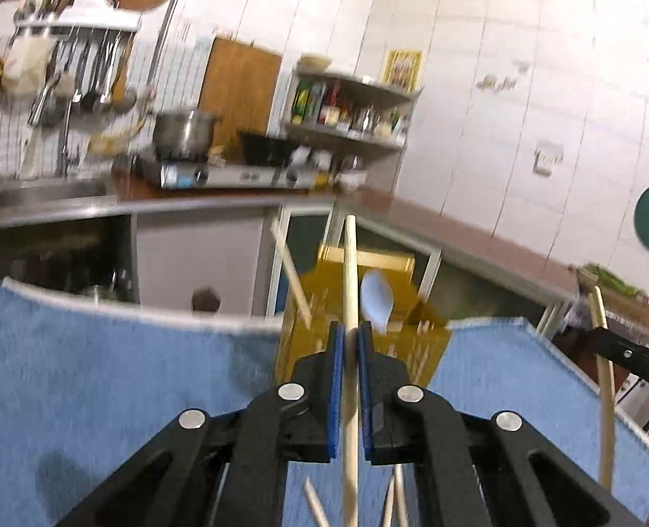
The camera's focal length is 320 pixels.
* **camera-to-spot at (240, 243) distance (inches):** 49.4
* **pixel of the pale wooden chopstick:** (350, 276)
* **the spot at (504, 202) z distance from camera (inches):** 57.4
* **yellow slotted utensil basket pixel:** (427, 343)
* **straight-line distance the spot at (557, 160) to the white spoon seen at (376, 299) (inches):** 59.8
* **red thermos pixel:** not in frame
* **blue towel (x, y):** (92, 389)
